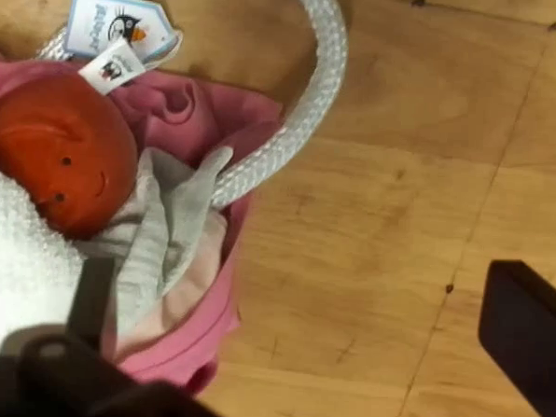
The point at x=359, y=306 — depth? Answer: ~41.5 centimetres
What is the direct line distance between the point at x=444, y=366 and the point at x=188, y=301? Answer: ~21.1 centimetres
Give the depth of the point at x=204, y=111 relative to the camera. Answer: ~32.0 centimetres
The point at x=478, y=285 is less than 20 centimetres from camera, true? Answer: No
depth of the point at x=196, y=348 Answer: ~29.3 centimetres
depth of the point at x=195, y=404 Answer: ~9.4 centimetres
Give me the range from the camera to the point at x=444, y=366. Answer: ~44.1 centimetres
